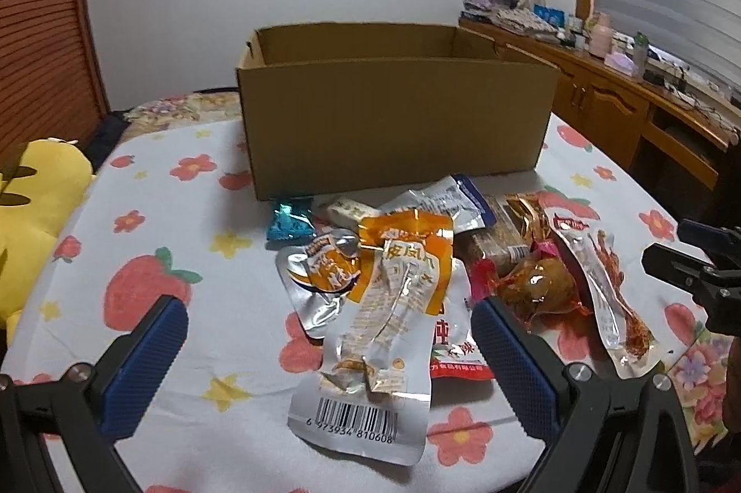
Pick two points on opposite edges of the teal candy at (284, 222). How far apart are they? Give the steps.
Actual span ≈ 3.2 cm
Edges: (270, 224), (311, 220)
Span in the image = √((311 - 270)² + (224 - 220)²) = 41 px
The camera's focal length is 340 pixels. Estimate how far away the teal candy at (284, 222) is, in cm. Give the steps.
Depth = focal length · actual span / span in the image = 340 · 3.2 / 41 = 26.5 cm
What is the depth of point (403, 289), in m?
0.183
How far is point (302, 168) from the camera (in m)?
0.290
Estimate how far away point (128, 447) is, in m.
0.124
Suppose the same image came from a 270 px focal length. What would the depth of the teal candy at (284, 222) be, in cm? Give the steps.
Depth = focal length · actual span / span in the image = 270 · 3.2 / 41 = 21.1 cm
